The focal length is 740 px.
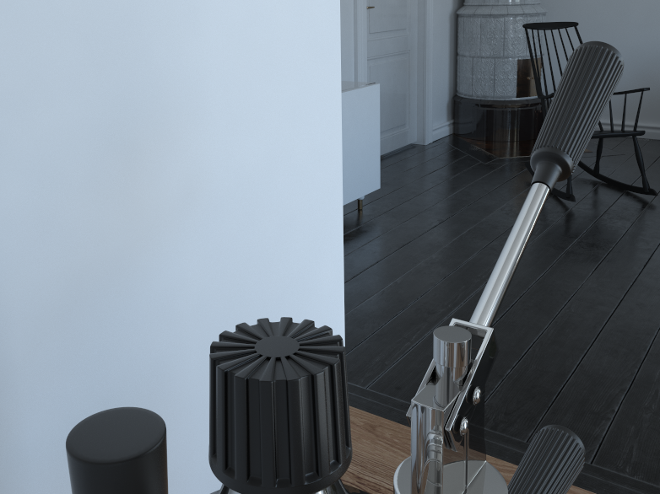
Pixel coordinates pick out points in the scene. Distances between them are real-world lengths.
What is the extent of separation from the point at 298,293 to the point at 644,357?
2344 millimetres

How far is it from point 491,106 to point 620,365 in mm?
3672

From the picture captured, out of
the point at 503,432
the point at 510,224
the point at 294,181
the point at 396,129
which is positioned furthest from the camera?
the point at 396,129

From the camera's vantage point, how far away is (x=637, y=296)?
125 inches

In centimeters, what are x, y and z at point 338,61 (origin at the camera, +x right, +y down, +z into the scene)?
(1, -16, 64)

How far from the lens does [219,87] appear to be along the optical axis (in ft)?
1.70

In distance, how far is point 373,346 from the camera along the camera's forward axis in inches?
109

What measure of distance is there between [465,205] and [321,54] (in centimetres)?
386

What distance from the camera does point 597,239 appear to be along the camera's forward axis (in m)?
3.82

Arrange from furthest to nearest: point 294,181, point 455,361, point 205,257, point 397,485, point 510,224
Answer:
point 510,224 > point 294,181 > point 205,257 > point 397,485 > point 455,361

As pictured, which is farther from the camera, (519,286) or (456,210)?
(456,210)

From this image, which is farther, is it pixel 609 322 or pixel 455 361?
pixel 609 322

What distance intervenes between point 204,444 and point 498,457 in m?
1.72

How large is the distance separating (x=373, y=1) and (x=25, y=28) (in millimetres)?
4987

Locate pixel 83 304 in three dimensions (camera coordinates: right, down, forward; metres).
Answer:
(-0.15, 0.03, 0.45)

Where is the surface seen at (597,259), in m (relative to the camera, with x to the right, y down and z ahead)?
(1.24, 0.05, 3.57)

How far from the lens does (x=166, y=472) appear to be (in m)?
0.22

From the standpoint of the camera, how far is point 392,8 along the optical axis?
531 cm

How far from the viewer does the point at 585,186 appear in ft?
15.5

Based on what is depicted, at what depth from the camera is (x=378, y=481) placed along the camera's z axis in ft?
2.12

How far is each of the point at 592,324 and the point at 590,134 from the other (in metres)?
2.75

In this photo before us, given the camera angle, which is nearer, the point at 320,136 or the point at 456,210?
the point at 320,136

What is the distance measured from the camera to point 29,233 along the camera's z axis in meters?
0.41
